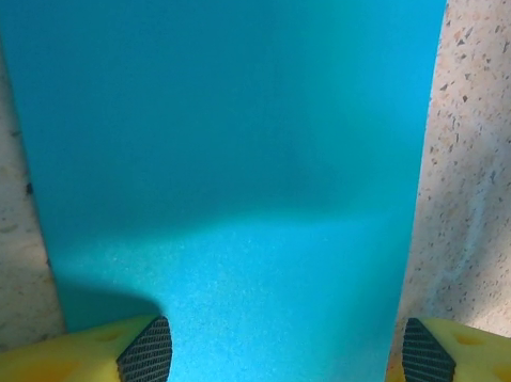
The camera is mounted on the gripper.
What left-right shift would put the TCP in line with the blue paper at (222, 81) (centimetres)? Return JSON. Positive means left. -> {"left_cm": 1.2}
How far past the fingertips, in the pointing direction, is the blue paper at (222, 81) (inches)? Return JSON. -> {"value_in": 0.4}
